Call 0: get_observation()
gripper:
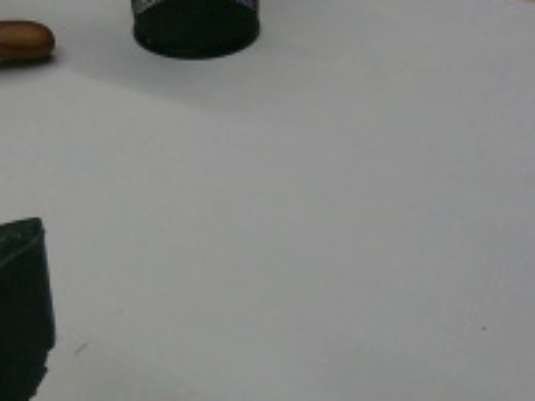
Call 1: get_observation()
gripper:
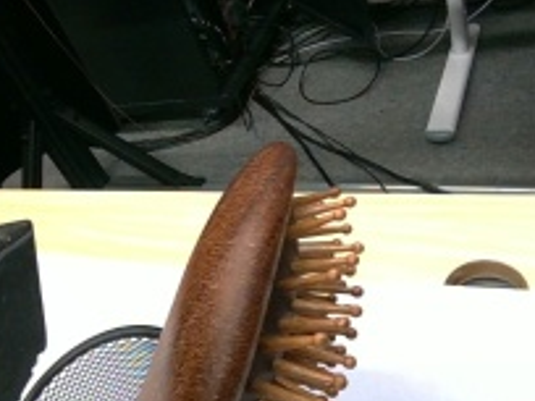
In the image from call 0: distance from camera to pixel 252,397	18.4 cm
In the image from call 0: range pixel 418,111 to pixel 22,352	27.0 cm
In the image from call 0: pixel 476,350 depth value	19.9 cm
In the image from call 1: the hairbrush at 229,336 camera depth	10.6 cm
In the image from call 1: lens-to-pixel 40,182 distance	153.6 cm
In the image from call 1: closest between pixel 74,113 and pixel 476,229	Pixel 476,229
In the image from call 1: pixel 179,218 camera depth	49.4 cm
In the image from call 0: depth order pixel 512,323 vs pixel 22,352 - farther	Pixel 512,323
